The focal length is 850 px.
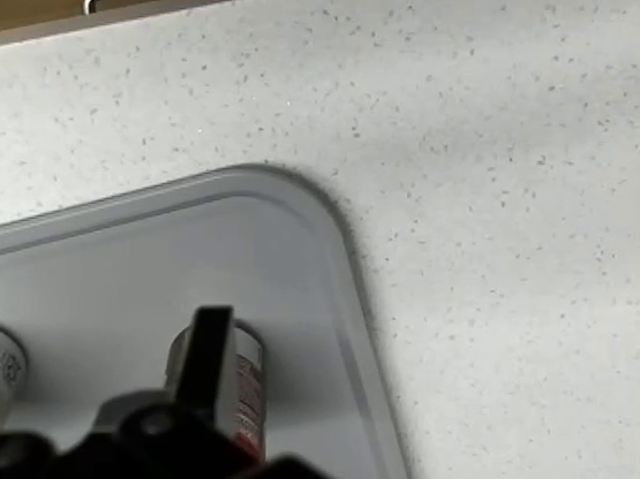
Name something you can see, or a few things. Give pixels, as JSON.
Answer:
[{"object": "red can", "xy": [247, 395]}]

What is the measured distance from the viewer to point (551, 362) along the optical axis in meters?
0.506

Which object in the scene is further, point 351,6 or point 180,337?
point 180,337

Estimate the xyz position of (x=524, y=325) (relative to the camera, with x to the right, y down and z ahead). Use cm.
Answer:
(11.8, 5.0, 49.3)

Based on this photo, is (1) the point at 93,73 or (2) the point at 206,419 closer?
(2) the point at 206,419

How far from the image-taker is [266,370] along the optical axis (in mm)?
497

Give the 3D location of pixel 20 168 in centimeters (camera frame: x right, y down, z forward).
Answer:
(-15.5, -3.7, 43.4)

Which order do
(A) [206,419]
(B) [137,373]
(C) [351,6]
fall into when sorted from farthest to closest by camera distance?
(B) [137,373] → (C) [351,6] → (A) [206,419]

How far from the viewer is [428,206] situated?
1.497ft

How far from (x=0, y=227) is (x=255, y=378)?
163mm

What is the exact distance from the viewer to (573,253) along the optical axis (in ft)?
1.556

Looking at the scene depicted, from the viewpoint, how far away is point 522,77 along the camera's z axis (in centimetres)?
42.7

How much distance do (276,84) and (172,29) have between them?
0.186 feet

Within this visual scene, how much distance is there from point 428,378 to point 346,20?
0.720ft

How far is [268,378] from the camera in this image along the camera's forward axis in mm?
499

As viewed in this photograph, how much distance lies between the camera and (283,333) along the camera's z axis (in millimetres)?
485

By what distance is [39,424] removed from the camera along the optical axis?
0.508 metres

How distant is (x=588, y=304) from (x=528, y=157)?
102 millimetres
